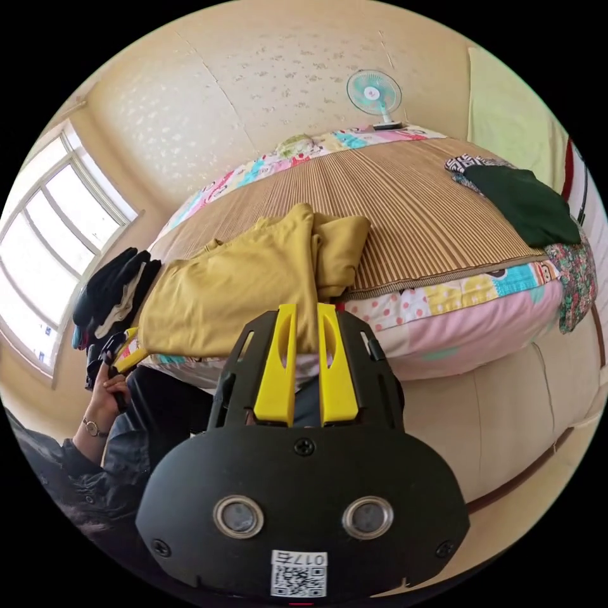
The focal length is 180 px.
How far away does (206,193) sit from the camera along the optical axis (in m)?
1.250

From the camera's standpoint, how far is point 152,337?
1.096ft

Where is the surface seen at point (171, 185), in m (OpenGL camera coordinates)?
(-1.521, 1.422, -1.408)

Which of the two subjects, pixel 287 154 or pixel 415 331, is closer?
pixel 415 331

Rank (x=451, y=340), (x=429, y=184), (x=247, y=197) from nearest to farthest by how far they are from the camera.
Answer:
(x=451, y=340)
(x=429, y=184)
(x=247, y=197)

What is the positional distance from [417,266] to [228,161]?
2.003 metres

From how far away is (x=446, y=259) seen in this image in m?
0.219

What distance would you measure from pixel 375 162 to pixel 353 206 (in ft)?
1.101

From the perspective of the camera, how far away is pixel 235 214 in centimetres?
62.6

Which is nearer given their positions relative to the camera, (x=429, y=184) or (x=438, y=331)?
(x=438, y=331)

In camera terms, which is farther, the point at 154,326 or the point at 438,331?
the point at 154,326

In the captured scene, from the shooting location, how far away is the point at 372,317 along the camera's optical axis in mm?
233

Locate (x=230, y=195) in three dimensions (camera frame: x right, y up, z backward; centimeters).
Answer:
(-41.5, 64.3, -83.4)

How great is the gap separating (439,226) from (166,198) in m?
2.597

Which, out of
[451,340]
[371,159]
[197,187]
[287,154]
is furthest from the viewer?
[197,187]

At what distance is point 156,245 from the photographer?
1022 millimetres

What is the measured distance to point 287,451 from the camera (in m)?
0.044

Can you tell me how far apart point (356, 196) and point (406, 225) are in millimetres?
174

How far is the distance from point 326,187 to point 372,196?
174mm

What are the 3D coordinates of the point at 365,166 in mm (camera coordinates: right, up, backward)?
(216, 495, -479)

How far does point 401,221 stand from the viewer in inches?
11.55

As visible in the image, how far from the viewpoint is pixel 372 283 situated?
0.249m

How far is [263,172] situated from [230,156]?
0.865m
